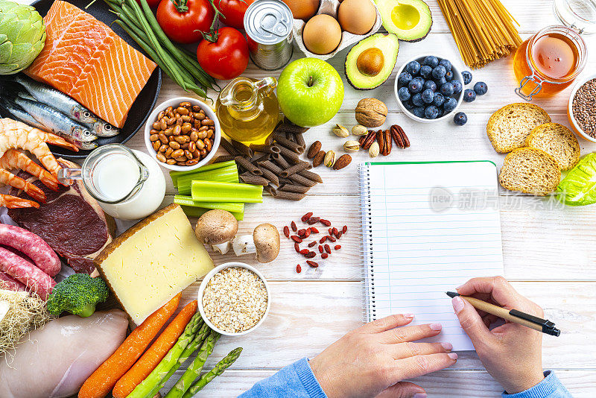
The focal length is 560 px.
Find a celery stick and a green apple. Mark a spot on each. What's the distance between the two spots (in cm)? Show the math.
Celery stick: at (226, 192), depth ≈ 61.6 cm
Green apple: at (310, 92), depth ≈ 58.0 cm
Difference across the image ≈ 14.0 cm
Depth difference = 61.6 − 58.0 = 3.6 cm
Total distance = √(difference across the image² + depth difference²) = √(14.0² + 3.6²) = 14.5 cm
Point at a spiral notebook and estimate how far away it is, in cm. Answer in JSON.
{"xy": [428, 237], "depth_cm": 61.8}
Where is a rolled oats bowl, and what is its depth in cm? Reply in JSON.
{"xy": [234, 299], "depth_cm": 58.7}
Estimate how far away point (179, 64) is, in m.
0.634
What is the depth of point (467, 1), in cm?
64.2
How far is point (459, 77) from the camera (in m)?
0.623
